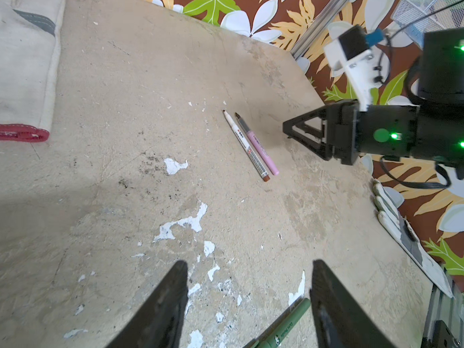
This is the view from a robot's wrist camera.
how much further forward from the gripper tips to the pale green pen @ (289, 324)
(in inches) 2.9 in along the approach axis.
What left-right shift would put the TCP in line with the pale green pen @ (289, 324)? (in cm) 4.3 cm to the right or so.
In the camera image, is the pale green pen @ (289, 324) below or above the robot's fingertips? The pale green pen @ (289, 324) appears below the robot's fingertips in the camera image.
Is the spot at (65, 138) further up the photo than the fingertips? Yes.
